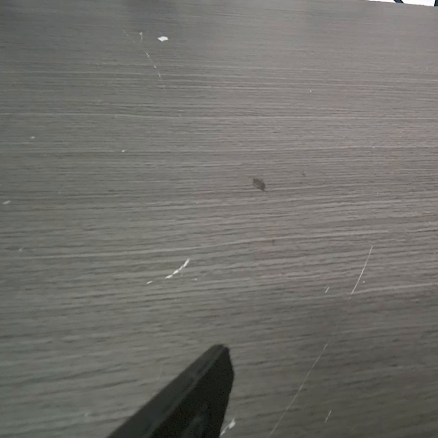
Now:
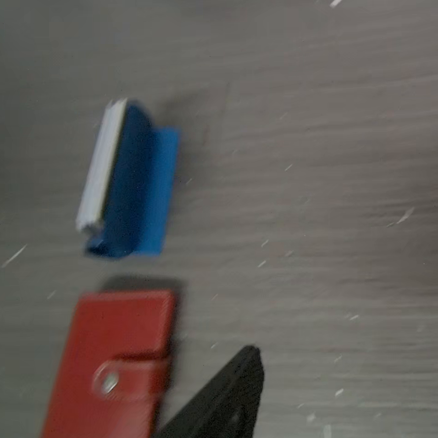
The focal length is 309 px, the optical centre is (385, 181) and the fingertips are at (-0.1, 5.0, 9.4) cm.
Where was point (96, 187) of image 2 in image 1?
out of view
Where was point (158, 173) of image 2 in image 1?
out of view
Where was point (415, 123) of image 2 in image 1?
[223, 159]
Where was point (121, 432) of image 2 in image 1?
out of view
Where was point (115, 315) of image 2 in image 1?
out of view
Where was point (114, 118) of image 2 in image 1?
out of view
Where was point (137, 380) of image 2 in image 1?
out of view
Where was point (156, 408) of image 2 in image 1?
out of view
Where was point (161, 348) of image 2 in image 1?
out of view
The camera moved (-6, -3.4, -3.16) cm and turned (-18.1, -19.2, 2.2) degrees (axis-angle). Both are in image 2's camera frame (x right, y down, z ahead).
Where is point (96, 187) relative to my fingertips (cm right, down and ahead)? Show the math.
In image 1: out of view, so can't triangulate
Estimated depth ≈ 20.7 cm
Right of the camera = (x - centre x) · depth / focal length = (96 - 385) · 20.7 / 309 = -19.4 cm
Down from the camera = (y - centre y) · depth / focal length = (187 - 181) · 20.7 / 309 = 0.4 cm
Offset = (right, down, depth) - fingertips = (-19.4, 0.4, 20.7) - (-0.1, 5.0, 9.4) = (-19.3, -4.6, 11.3) cm
Between the fingers? no
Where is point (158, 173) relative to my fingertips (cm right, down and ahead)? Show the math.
In image 1: out of view, so can't triangulate
Estimated depth ≈ 25.9 cm
Right of the camera = (x - centre x) · depth / focal length = (158 - 385) · 25.9 / 309 = -19.0 cm
Down from the camera = (y - centre y) · depth / focal length = (173 - 181) · 25.9 / 309 = -0.7 cm
Offset = (right, down, depth) - fingertips = (-19.0, -0.7, 25.9) - (-0.1, 5.0, 9.4) = (-18.9, -5.7, 16.5) cm
Between the fingers? no
